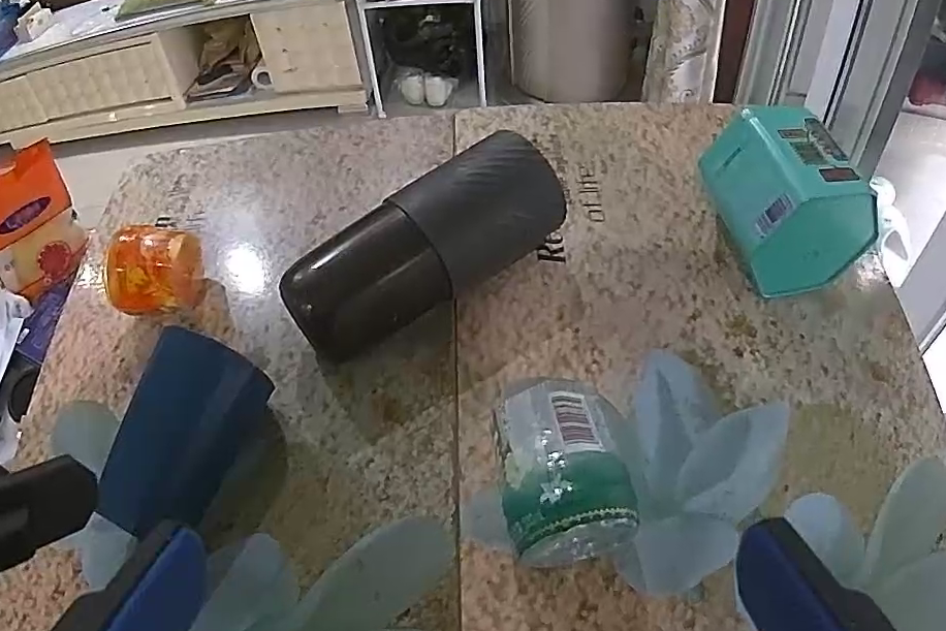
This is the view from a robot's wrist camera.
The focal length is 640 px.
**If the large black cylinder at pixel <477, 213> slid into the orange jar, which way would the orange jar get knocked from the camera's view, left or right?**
left

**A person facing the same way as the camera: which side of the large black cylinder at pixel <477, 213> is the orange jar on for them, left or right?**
left

